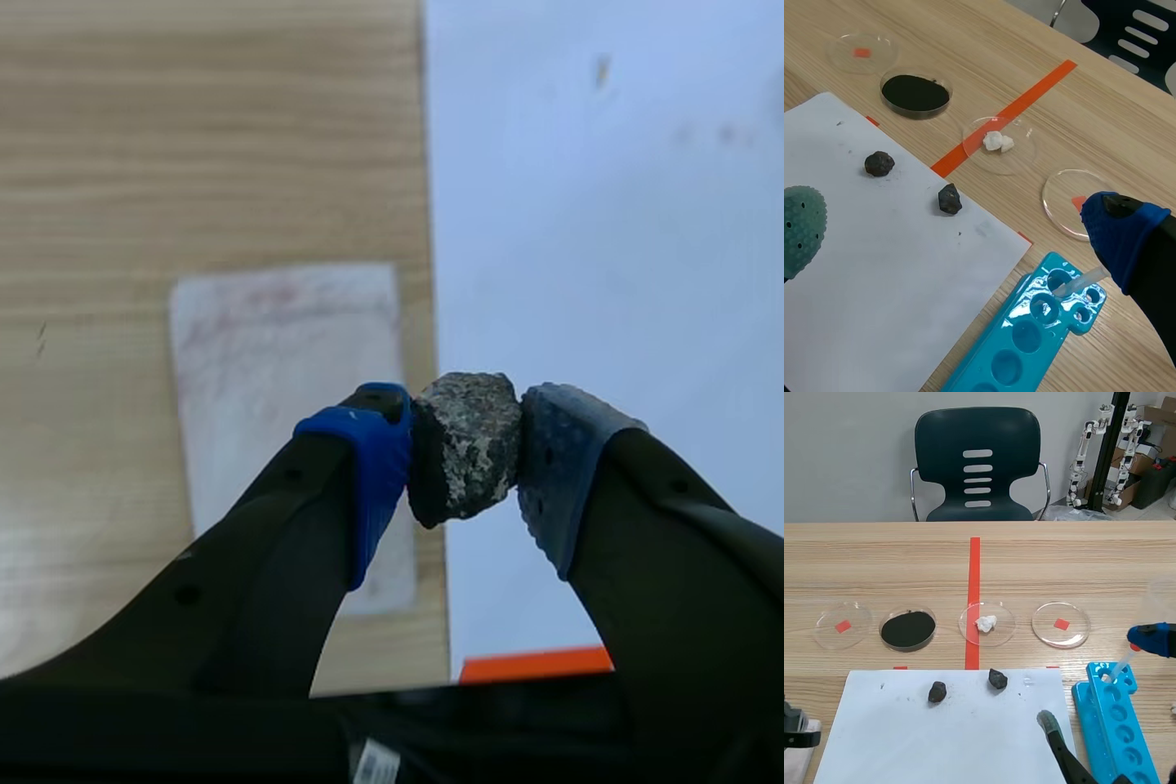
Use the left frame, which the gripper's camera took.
### Pixel (233, 380) to the paper at (648, 247), how far?
0.128 m

### distance from camera to pixel (497, 397)?
0.142 m

### If I drew a straight line from pixel (95, 579) to the mineral at (466, 443), how long would it be?
0.130 m

### In this picture, how far from the camera is pixel (95, 579)?
0.193 m

### Find the distance between the paper at (648, 247) and the camera.
0.191 m

### Distance of the mineral at (466, 443) from the lens?
0.133 m

### distance camera pixel (6, 289)
0.180 m

### Under 0.07 m from the camera, pixel (235, 36)? Yes or no?
no

